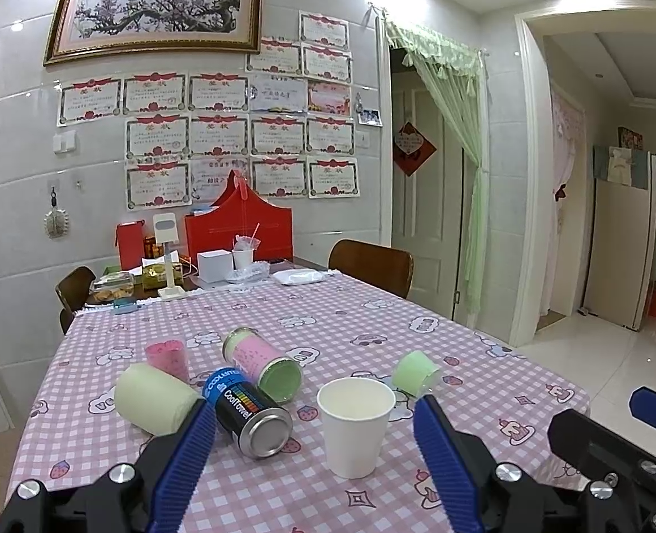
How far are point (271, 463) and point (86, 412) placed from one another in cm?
28.8

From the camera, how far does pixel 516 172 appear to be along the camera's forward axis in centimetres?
209.4

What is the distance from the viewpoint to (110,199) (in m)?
1.202

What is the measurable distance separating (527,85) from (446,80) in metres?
0.606

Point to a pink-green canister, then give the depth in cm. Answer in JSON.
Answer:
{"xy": [262, 356], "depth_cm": 43.6}

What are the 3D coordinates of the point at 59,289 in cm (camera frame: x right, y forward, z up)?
(-75.3, 76.8, -3.6)

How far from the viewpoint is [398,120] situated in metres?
2.560

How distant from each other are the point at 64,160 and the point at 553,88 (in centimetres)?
312.5

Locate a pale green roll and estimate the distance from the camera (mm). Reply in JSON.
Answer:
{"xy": [155, 407], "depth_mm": 323}

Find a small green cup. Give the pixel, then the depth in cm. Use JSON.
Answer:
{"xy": [415, 371], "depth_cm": 43.7}

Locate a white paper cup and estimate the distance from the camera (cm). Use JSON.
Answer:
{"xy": [355, 425], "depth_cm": 27.8}

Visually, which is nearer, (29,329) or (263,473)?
(263,473)

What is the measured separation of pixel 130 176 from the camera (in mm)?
1231

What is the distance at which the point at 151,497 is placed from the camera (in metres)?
0.061

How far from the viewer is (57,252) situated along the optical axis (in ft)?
3.654

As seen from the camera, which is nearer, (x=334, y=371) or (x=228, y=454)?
(x=228, y=454)

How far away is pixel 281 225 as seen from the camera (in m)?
1.383

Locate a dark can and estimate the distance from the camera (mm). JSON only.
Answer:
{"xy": [248, 413], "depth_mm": 318}

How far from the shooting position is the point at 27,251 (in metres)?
1.036

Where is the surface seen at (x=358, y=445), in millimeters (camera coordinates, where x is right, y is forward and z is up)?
(29, 287, -162)

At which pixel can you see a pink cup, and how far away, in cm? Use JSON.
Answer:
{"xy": [167, 359], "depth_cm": 43.4}

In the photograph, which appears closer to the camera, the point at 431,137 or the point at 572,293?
the point at 431,137

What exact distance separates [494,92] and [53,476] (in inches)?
112.01
